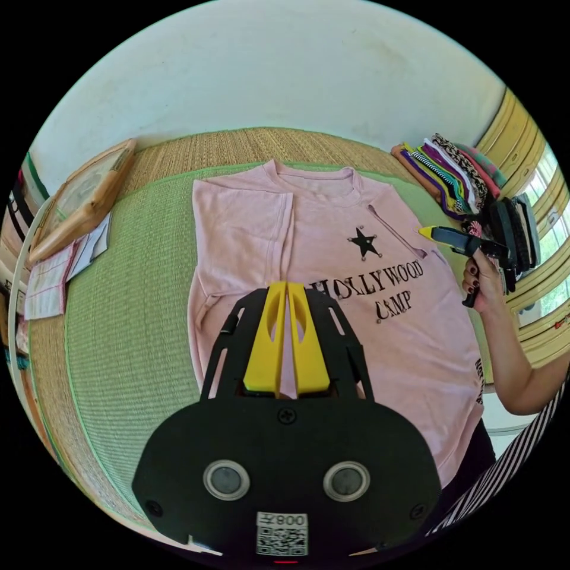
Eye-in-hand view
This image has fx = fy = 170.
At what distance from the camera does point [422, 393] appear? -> 22.7 cm or so.
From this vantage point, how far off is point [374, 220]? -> Maybe 36.2 cm.
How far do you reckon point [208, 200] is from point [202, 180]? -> Straight line: 8.5 cm.
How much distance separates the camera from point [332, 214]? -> Estimated at 33.6 cm.
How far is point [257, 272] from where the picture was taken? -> I'd say 25.8 cm.
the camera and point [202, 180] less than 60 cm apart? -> yes
